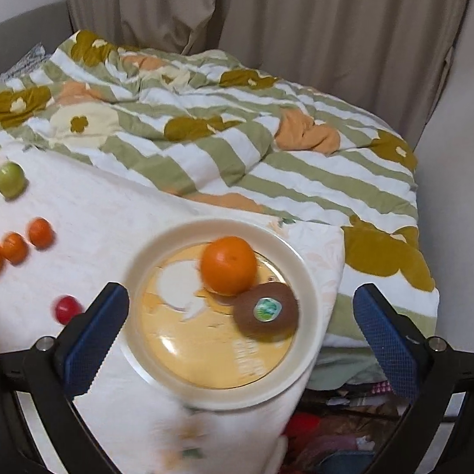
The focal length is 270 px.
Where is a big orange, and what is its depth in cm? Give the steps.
Position in the image: (227, 262)
Endpoints: (228, 236), (228, 296)
Apparent size = 296 − 236 = 60 px
Real size ≈ 5.7 cm
Distance = focal length × real size ÷ apparent size = 270 × 5.7 ÷ 60 = 25.6 cm
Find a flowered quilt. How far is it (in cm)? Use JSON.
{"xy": [208, 128], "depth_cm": 72.4}
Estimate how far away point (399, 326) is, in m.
0.072
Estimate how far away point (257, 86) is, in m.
1.037
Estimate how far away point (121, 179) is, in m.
0.383
